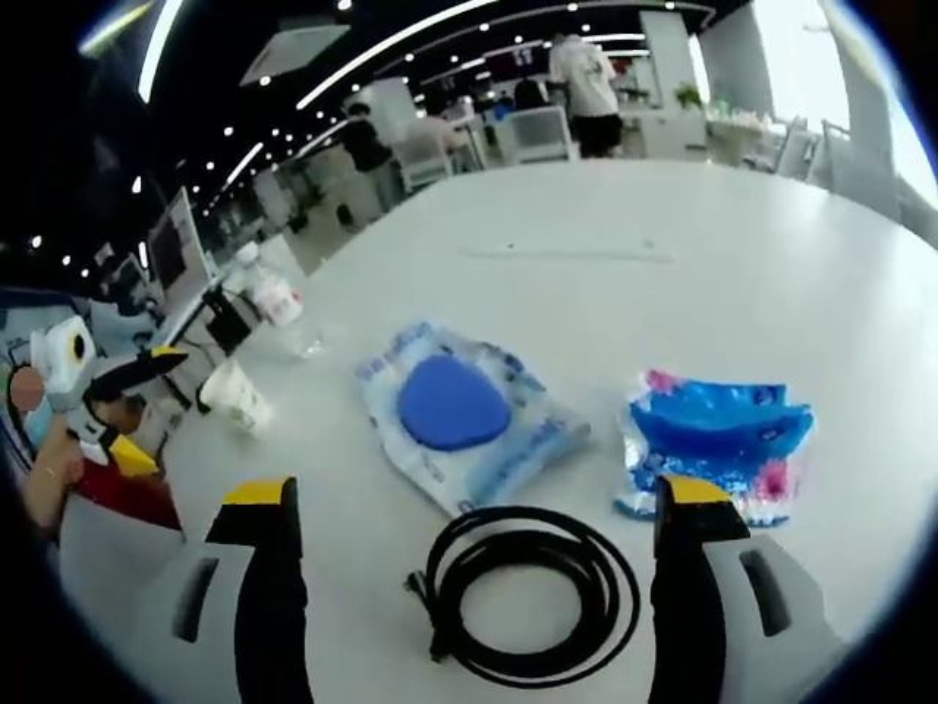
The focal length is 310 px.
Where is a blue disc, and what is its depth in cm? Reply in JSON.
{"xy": [459, 412], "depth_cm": 23.5}
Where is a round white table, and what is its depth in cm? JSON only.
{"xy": [702, 248], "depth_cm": 31.5}
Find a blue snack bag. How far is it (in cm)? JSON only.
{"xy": [714, 440], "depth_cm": 13.9}
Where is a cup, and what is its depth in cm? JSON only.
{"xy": [236, 393], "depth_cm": 27.2}
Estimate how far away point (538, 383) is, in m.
0.234
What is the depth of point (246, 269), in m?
0.304
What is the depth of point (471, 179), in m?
0.907
